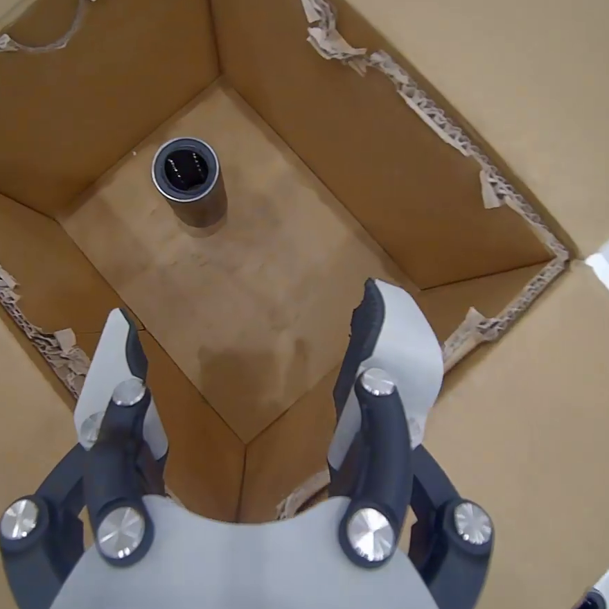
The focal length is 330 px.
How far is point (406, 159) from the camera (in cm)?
19.8
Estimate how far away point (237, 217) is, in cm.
31.2
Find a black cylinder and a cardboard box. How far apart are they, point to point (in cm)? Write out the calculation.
Black cylinder: pixel (187, 177), depth ≈ 27.3 cm
Cardboard box: pixel (446, 127), depth ≈ 16.1 cm
Gap in the image plane ≈ 15.7 cm
Depth gap = 27.3 − 16.1 = 11.2 cm
Total distance = √(gap in the image plane² + depth gap²) = √(15.7² + 11.2²) = 19.3 cm
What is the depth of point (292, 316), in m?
0.30
